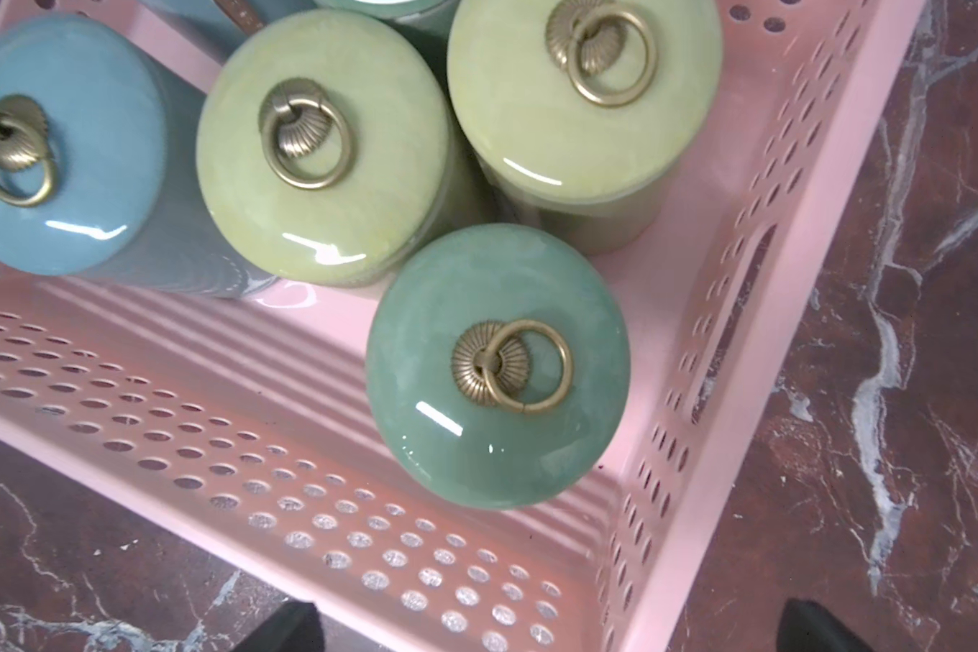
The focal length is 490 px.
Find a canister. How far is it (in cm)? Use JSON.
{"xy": [585, 42], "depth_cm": 13.0}
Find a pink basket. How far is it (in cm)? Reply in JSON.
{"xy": [196, 405], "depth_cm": 22.4}
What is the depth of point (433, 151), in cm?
14.3
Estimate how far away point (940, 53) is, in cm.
21.5
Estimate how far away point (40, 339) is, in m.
0.22
